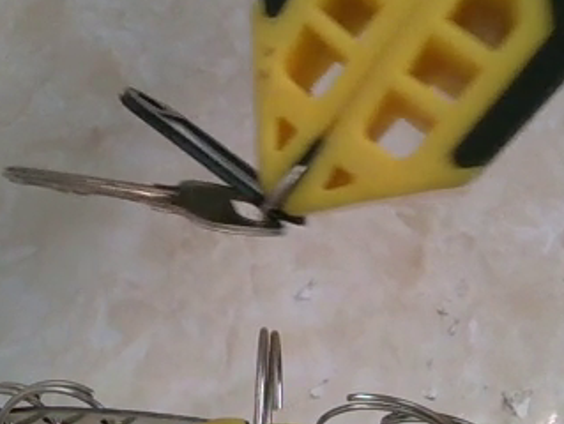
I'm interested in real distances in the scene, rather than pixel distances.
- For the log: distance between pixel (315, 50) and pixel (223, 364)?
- Roughly 230 mm.
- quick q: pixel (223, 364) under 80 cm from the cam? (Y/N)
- Y.
